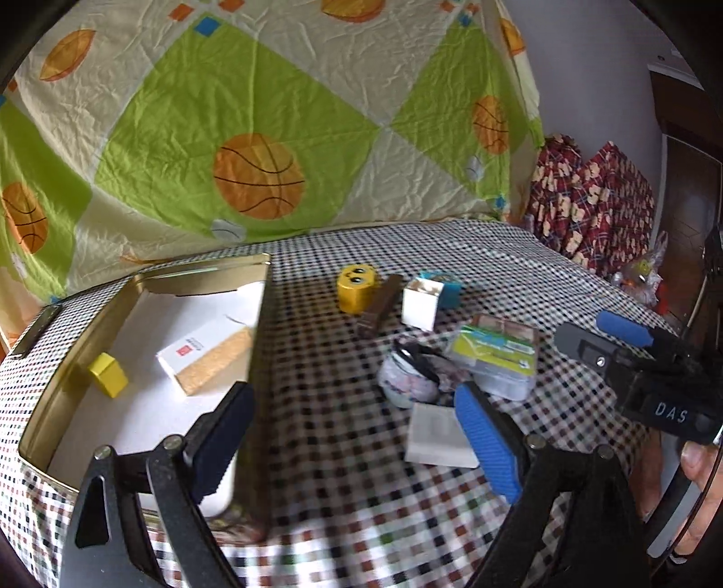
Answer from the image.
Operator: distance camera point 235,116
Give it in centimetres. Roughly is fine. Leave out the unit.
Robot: 33
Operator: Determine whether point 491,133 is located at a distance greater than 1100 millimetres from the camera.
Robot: Nope.
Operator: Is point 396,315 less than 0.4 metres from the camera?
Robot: Yep.
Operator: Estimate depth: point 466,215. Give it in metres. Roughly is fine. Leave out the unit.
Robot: 0.60
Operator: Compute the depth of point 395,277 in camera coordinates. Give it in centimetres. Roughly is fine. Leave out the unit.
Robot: 31
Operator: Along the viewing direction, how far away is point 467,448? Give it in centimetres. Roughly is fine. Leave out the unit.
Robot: 13
